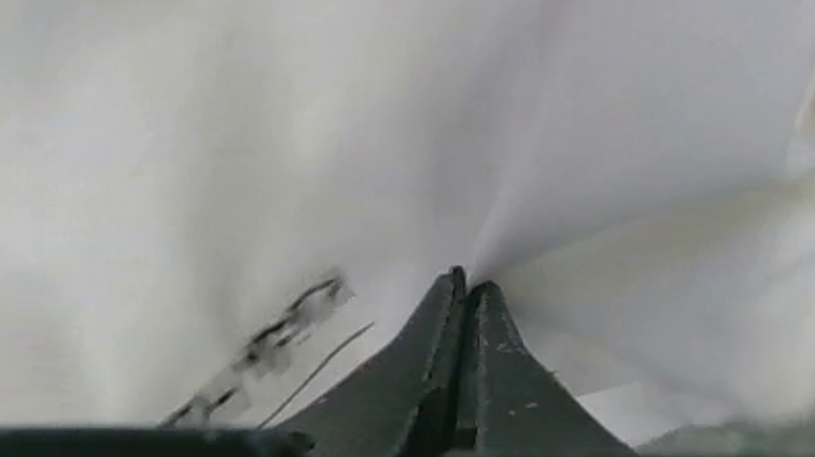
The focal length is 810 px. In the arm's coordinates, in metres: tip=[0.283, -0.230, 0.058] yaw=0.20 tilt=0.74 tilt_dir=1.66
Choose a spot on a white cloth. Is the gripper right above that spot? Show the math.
White cloth: at (243, 1)
Where the gripper would land: (462, 256)
Offset right in the picture ~ -0.048 m
Offset up in the picture ~ 0.057 m
Picture right, in the arm's axes = (cos(yaw), sin(yaw)) = (cos(0.20), sin(0.20)) = (0.980, 0.199)
Picture up, in the arm's axes = (-sin(yaw), cos(yaw)) = (-0.199, 0.980)
Move = offset right * picture right + offset up * picture up = -0.048 * (0.980, 0.199) + 0.057 * (-0.199, 0.980) = (-0.058, 0.046) m
Target = tip + move = (0.283, -0.230) + (-0.058, 0.046) = (0.225, -0.184) m
Length of the move = sqrt((-0.058)**2 + 0.046**2) = 0.074 m
Lined up (within 0.02 m)? 0.074 >= 0.02, so no
